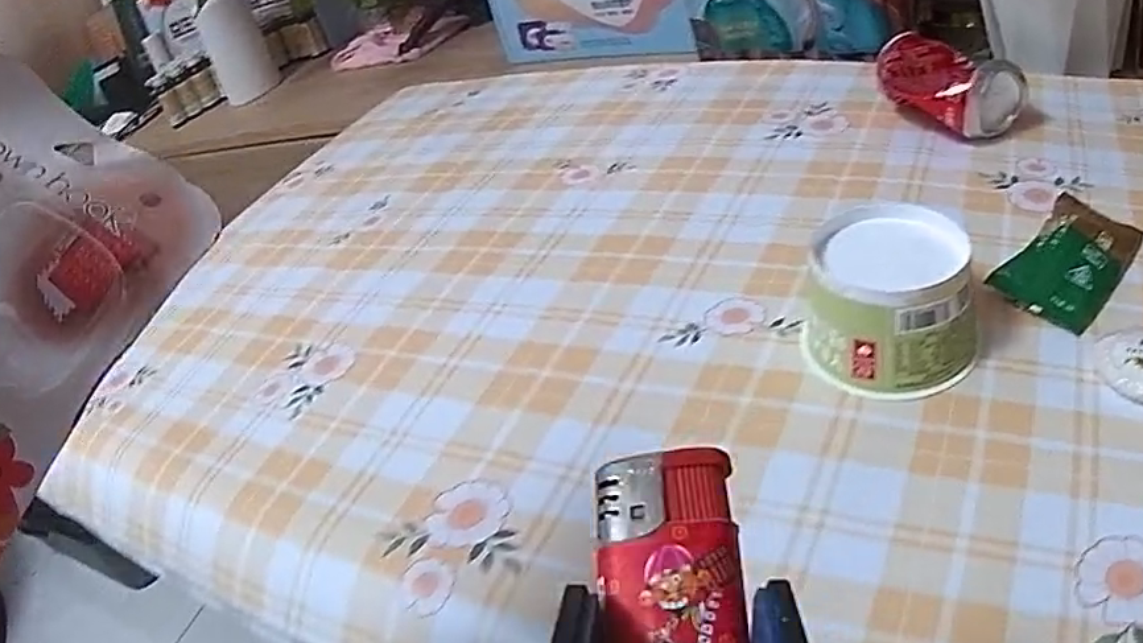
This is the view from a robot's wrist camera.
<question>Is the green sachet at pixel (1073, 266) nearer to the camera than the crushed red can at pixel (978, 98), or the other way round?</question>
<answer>the green sachet</answer>
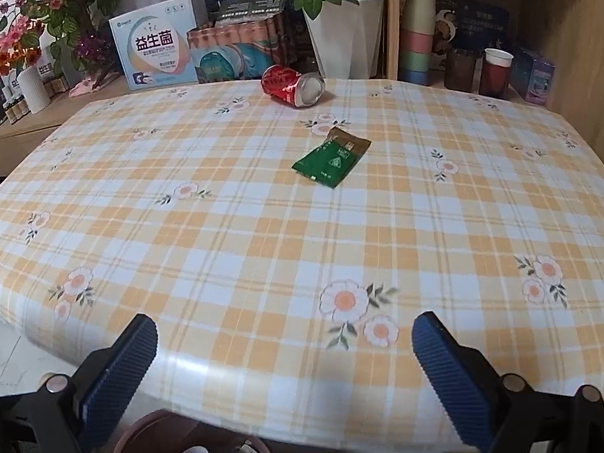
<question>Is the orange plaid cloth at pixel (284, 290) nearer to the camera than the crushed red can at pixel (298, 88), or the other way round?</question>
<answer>the orange plaid cloth</answer>
